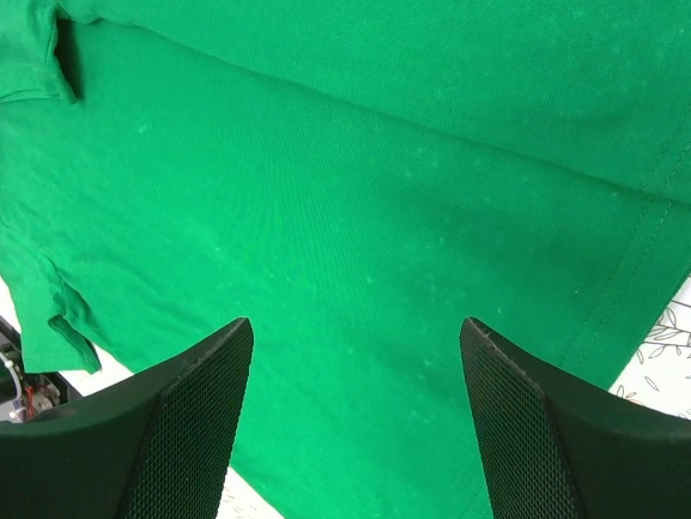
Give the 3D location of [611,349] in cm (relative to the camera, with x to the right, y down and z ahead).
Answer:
(10.3, 3.5, 17.8)

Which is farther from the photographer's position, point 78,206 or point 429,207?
point 78,206

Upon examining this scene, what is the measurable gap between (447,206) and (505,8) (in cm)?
7.8

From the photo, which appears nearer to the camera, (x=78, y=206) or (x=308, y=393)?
(x=308, y=393)

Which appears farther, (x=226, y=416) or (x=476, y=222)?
(x=476, y=222)

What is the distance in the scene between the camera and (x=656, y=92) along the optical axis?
0.150 m

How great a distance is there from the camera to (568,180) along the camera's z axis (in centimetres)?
17.3

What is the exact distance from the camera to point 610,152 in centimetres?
16.1

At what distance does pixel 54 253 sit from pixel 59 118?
0.426 feet

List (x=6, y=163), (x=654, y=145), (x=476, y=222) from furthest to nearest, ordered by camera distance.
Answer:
1. (x=6, y=163)
2. (x=476, y=222)
3. (x=654, y=145)

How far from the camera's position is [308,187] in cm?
24.6

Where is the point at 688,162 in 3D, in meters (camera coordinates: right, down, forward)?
(0.110, -0.031, 0.147)

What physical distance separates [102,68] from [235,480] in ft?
1.023

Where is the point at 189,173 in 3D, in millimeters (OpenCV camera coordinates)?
(-98, -54, 299)

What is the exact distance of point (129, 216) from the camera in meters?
0.350

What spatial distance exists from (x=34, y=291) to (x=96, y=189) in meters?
0.168

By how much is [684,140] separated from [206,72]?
23.4cm

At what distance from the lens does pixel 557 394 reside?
8.3 cm

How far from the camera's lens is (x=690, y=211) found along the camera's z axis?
0.152 m

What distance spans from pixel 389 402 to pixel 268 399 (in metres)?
0.096

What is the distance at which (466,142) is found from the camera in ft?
0.630

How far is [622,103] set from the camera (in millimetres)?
156

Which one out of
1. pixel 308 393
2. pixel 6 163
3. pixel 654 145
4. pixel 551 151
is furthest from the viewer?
pixel 6 163
